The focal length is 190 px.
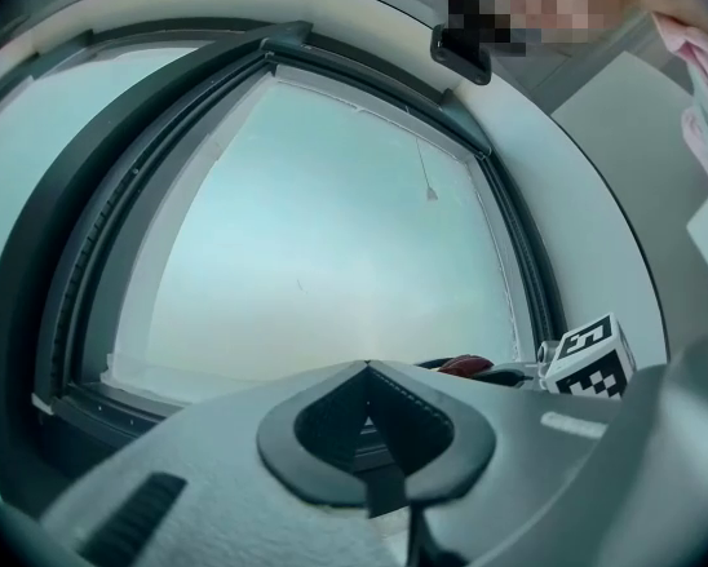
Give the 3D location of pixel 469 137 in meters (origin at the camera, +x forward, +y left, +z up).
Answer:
(0.510, -0.400, 0.504)

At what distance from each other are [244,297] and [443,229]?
0.418 metres

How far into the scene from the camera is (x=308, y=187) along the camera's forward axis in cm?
30.5

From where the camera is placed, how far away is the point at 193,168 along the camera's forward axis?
0.231 meters

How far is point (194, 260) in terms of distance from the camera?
20.8 centimetres

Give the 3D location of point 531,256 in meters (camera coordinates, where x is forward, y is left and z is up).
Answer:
(0.418, -0.486, 0.067)

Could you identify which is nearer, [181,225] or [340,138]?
[181,225]

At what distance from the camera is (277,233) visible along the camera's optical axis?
10.31 inches

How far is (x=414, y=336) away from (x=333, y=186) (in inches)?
11.51

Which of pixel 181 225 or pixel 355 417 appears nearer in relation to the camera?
pixel 355 417

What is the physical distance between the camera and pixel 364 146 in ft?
1.323

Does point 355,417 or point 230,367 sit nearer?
point 355,417

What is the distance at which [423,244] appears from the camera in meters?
0.370

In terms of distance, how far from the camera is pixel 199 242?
0.216 meters

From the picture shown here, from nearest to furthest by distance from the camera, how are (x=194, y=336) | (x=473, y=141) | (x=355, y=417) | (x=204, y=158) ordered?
1. (x=355, y=417)
2. (x=194, y=336)
3. (x=204, y=158)
4. (x=473, y=141)

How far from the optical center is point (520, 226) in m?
0.449

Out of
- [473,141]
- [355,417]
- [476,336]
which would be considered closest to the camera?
[355,417]

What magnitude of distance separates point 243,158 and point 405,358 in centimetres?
42.0

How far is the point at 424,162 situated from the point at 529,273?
16.94 inches

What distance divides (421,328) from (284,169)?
357mm

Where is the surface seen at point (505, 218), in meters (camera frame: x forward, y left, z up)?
(0.482, -0.462, 0.192)

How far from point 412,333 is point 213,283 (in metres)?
0.288

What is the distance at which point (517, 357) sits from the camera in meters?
0.396
